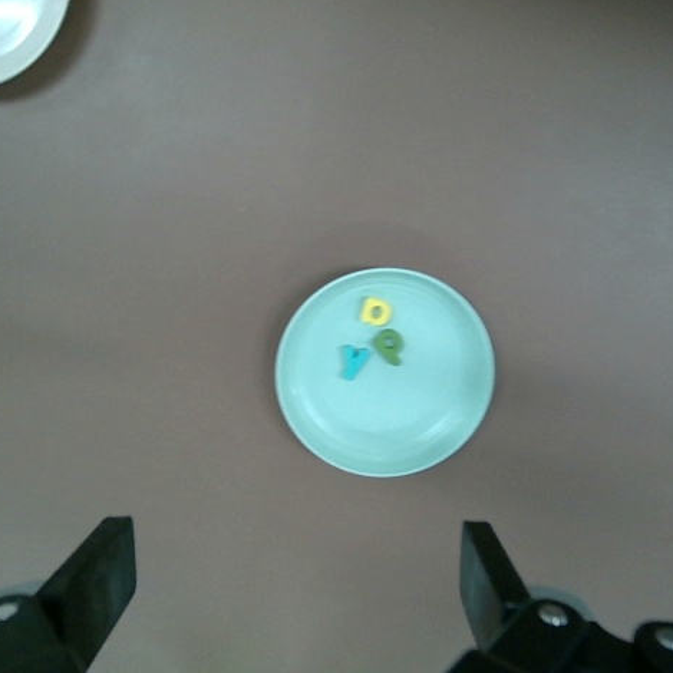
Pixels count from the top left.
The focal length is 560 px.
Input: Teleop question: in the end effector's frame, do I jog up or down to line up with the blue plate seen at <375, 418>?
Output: down
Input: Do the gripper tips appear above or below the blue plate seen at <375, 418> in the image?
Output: below
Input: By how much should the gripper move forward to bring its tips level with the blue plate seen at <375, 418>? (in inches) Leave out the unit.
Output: 14.6
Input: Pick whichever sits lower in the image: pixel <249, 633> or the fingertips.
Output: pixel <249, 633>
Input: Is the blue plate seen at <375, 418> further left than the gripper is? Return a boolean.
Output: false
